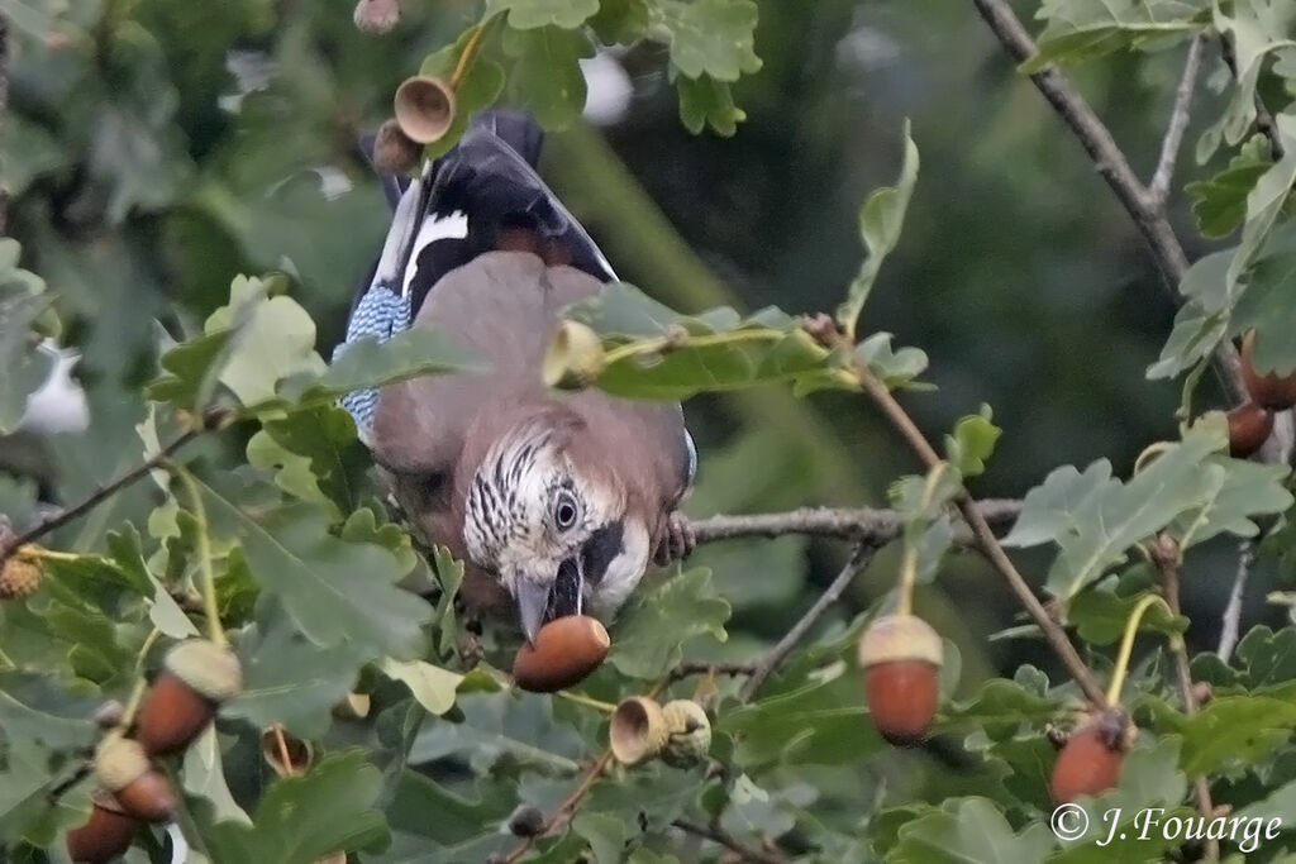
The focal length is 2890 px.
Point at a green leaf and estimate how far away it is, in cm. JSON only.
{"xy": [694, 347], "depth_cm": 64.7}
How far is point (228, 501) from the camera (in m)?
0.684
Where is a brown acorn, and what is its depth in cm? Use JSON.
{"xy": [901, 677], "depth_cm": 64.5}
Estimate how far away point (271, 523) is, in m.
0.682
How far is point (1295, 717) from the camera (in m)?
0.662
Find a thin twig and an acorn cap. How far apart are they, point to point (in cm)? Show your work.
Thin twig: at (985, 534), depth ~ 66.0 cm
Acorn cap: at (900, 641), depth ~ 64.7 cm
Offset in the image plane ~ 3.1 cm
Depth offset = 66.0 - 64.7 = 1.3 cm
Total distance = sqrt(offset in the image plane**2 + depth offset**2) = sqrt(3.1**2 + 1.3**2) = 3.4 cm
